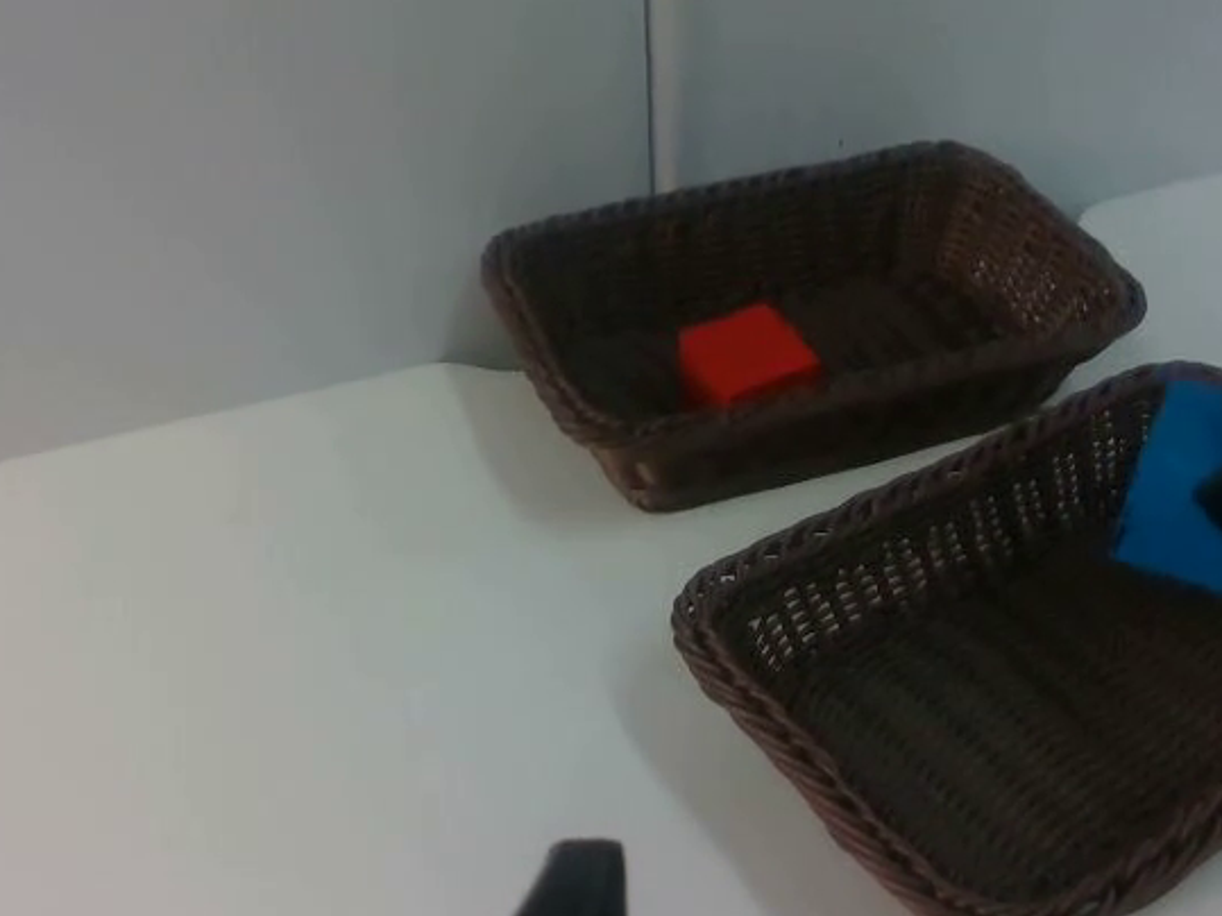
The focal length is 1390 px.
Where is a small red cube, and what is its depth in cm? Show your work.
Location: (744, 354)
Edge pixels: (680, 372), (800, 338)
Apparent span = √((800 - 680)² + (372 - 338)²) = 125 px
Real span ≈ 5.8 cm
Distance = focal length · real span / apparent span = 1390 · 5.8 / 125 = 64.5 cm
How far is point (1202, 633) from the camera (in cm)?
57.6
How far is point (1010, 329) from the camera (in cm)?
72.8
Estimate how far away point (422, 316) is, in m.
0.727
